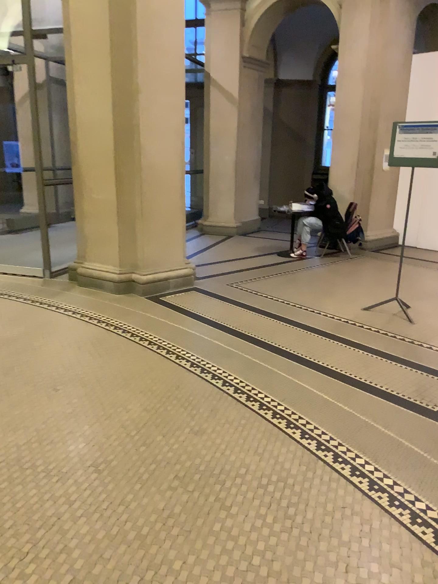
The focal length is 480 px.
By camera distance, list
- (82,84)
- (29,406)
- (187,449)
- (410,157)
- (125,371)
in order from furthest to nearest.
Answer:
(82,84), (410,157), (125,371), (29,406), (187,449)

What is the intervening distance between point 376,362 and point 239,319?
4.49 ft

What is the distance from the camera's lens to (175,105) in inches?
196

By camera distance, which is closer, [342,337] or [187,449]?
[187,449]

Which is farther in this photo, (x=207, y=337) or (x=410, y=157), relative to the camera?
(x=410, y=157)

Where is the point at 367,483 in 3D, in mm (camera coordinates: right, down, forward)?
(709, 941, 2301)

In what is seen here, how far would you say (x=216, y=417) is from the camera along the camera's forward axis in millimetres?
2859

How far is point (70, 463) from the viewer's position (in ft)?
7.91

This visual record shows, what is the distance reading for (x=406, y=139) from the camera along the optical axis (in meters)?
4.45

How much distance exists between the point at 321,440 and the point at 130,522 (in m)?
1.13

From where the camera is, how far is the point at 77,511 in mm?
2090

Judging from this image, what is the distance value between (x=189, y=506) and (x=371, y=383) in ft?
5.54

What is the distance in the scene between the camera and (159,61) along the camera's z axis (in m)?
4.84

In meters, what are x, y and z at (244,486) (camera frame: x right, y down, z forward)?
(0.12, 0.94, 2.28)

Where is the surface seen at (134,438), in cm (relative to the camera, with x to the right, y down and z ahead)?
(-45, 83, 263)

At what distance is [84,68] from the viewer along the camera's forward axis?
193 inches

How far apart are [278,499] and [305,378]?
4.17 feet

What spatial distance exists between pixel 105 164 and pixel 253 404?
10.1ft

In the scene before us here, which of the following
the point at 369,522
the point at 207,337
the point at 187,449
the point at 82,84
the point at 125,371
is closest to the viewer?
the point at 369,522

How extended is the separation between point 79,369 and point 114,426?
83cm

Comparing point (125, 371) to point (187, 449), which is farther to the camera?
point (125, 371)

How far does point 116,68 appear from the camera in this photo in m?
4.82

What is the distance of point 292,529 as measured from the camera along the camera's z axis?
2016 mm
